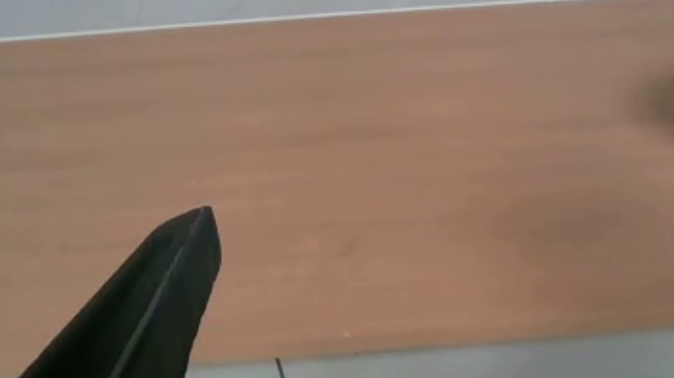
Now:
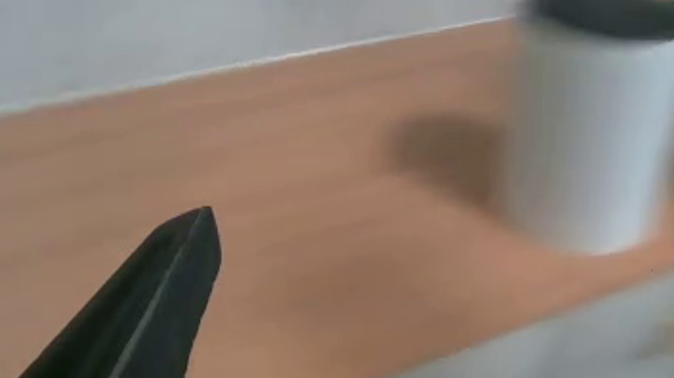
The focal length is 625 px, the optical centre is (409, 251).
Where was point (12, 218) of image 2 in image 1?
[253, 108]
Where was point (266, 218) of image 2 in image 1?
[491, 146]
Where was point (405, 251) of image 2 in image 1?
[642, 204]
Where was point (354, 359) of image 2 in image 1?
[562, 303]
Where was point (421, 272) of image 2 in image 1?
[658, 229]
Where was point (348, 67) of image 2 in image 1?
[606, 17]
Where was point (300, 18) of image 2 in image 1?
out of view
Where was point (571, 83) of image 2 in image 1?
out of view
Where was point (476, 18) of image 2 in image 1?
out of view
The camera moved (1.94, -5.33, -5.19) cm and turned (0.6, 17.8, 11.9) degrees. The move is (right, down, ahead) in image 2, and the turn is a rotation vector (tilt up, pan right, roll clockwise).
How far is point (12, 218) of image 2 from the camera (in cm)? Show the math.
In image 1: (253, 108)
Lens distortion: small
Corrected for the turn = (253, 108) rotated by (-0.6, -17.8, -11.9) degrees = (-8, 157)
Disparity in y = 157 − 218 = -61 px
Pixels from centre = 157 − 251 = -94 px
Depth = (focal length × move down − pixels from centre × move ahead) / disparity = (625 × (-5.33) − (-94) × (-5.19)) / (-61) = (-3331.25 − 487.86) / (-61) = -3819.11 / (-61) = 62.6 cm
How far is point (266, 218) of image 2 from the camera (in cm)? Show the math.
In image 1: (491, 146)
Lens distortion: small
Corrected for the turn = (491, 146) rotated by (-0.6, -17.8, -11.9) degrees = (273, 157)
Disparity in y = 157 − 218 = -61 px
Pixels from centre = 157 − 251 = -94 px
Depth = (focal length × move down − pixels from centre × move ahead) / disparity = (625 × (-5.33) − (-94) × (-5.19)) / (-61) = (-3331.25 − 487.86) / (-61) = -3819.11 / (-61) = 62.6 cm
